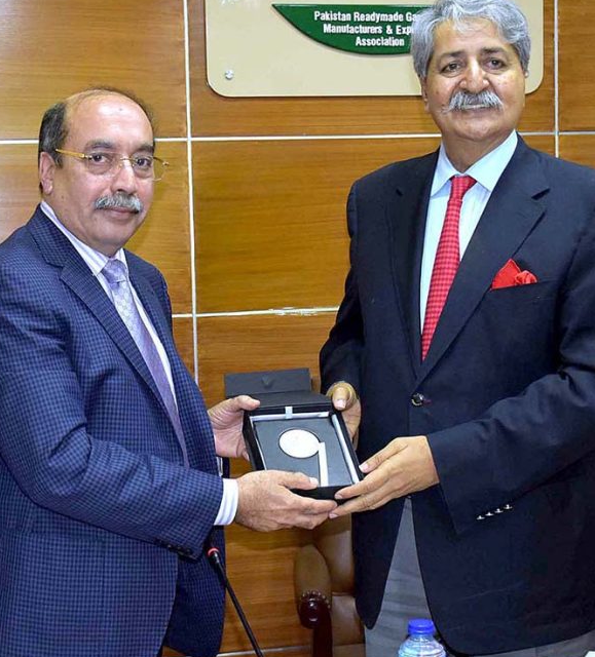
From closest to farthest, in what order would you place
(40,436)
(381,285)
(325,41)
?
1. (40,436)
2. (381,285)
3. (325,41)

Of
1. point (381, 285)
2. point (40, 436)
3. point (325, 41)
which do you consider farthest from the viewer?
point (325, 41)

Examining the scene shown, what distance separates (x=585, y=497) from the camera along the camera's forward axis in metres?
2.11

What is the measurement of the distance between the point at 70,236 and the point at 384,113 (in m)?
1.65

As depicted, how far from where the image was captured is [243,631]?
11.6 feet

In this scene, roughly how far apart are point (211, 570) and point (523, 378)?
788mm

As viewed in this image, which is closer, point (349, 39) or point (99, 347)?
point (99, 347)

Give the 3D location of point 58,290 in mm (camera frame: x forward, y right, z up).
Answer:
(1985, -469, 75)

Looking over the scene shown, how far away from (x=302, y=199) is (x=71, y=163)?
4.69 ft

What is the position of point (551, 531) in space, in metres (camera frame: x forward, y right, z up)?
(2.06, 0.52, -0.41)

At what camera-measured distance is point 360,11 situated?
3403mm

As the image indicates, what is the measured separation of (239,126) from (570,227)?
1.63 metres

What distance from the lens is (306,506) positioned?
2.00 metres

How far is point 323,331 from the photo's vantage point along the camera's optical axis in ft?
11.5

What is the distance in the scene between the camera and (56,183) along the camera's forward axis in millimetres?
2160

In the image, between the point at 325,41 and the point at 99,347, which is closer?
the point at 99,347

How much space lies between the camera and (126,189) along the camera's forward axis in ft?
7.00

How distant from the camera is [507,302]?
6.65 ft

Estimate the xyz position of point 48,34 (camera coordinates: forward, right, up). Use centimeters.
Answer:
(325, -80, 94)

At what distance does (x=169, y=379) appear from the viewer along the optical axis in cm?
220

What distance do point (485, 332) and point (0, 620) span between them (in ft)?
3.60

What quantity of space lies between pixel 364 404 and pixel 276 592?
155 centimetres

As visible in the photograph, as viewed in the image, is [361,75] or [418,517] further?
[361,75]
